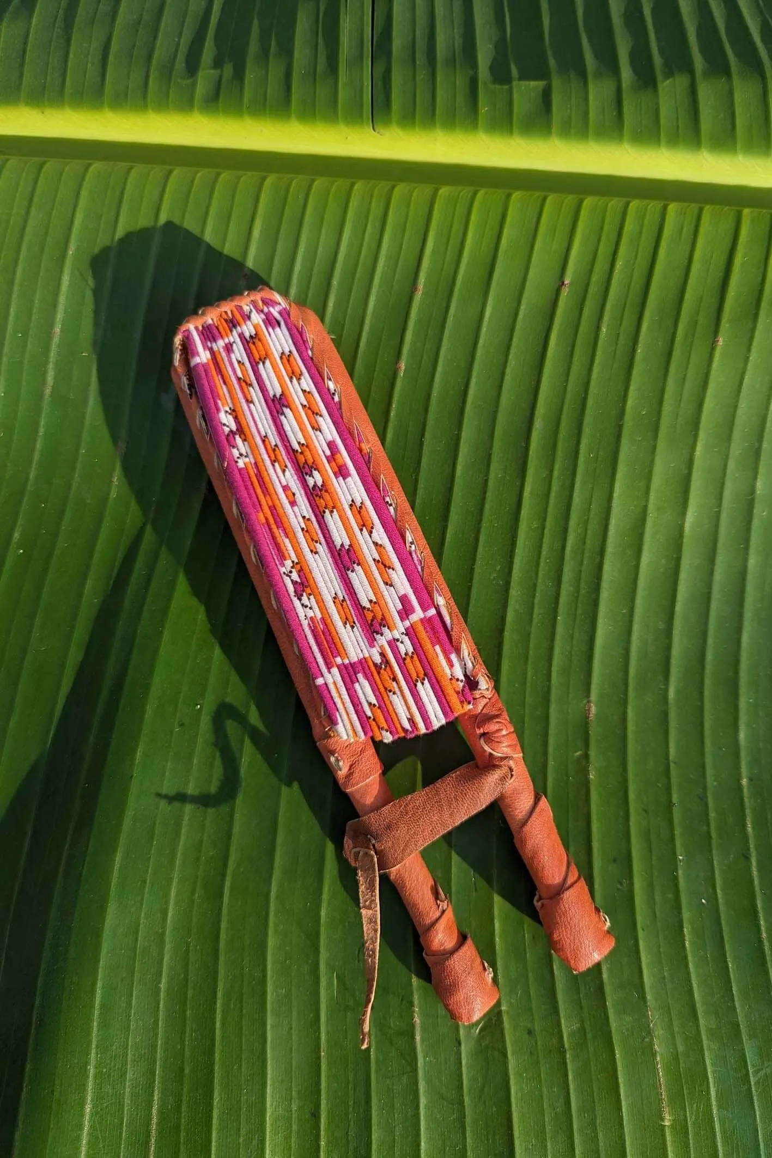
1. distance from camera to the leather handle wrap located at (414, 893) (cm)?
29.9 cm.
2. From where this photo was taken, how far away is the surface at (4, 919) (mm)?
302 mm.
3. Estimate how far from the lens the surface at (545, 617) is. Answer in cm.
33.0 cm.
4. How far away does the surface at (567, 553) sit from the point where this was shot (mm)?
333 mm.
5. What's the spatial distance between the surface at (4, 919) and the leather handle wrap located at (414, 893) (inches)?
6.0 in.
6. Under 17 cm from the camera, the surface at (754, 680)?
No.
